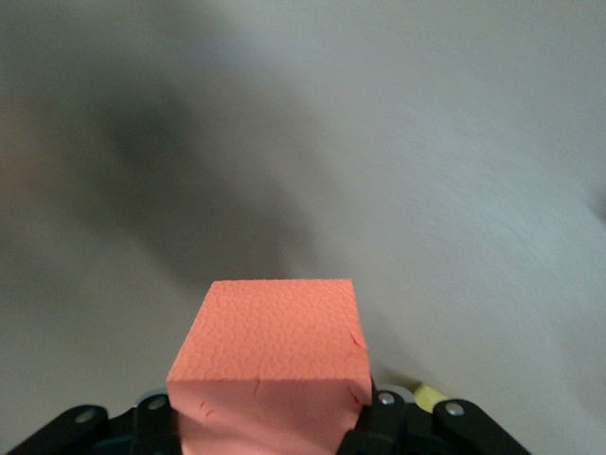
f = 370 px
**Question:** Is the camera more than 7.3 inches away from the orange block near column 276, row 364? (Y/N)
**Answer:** N

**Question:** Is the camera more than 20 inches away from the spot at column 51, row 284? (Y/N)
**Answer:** N

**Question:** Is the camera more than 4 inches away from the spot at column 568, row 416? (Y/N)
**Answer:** Y

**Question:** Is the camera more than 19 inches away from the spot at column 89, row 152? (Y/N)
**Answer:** N

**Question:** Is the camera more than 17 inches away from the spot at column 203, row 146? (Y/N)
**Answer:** N

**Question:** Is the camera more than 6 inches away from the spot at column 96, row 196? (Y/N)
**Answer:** Y

